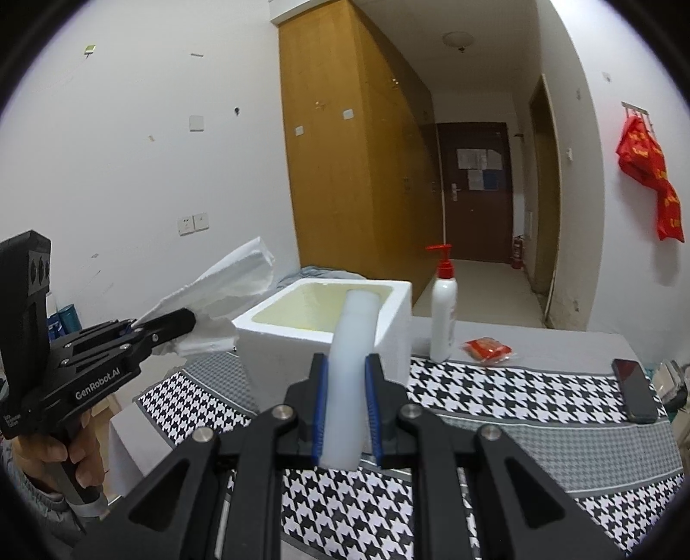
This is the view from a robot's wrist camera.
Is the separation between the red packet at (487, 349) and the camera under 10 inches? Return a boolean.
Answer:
False
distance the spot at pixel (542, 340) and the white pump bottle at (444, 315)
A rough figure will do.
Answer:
Roughly 10 inches.
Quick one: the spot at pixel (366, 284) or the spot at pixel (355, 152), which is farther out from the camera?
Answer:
The spot at pixel (355, 152).
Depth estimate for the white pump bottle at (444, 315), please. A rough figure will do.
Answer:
Roughly 16 inches.
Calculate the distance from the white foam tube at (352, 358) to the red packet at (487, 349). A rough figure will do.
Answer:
Roughly 15 inches.
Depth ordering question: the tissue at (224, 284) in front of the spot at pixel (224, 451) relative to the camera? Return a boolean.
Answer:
False
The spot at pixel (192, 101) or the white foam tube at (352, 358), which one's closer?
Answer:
The white foam tube at (352, 358).
